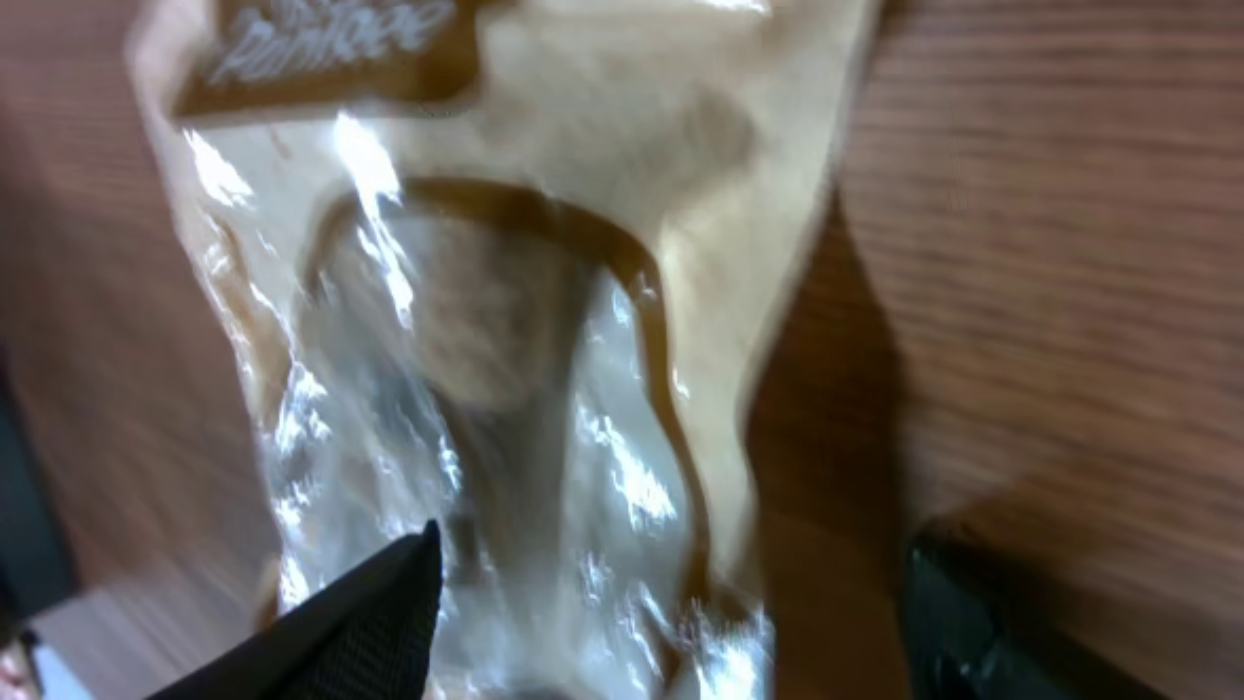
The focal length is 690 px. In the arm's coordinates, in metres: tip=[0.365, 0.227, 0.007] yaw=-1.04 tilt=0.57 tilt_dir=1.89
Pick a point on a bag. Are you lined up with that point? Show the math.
Bag: at (529, 256)
Where the gripper would land: (733, 502)
Error right in the image: about -0.022 m
Error up in the image: about 0.042 m
Image right, in the arm's axes = (cos(yaw), sin(yaw)) = (cos(-1.04), sin(-1.04)) = (0.506, -0.862)
Image up, in the arm's axes = (-sin(yaw), cos(yaw)) = (0.862, 0.506)
Move = error right * image right + error up * image up = -0.022 * (0.506, -0.862) + 0.042 * (0.862, 0.506) = (0.025, 0.040) m
Target = tip + move = (0.365, 0.227) + (0.025, 0.040) = (0.390, 0.267) m
Length of the move = sqrt(0.025^2 + 0.040^2) = 0.047 m
Lined up (within 0.02 m)? 0.047 >= 0.02, so no
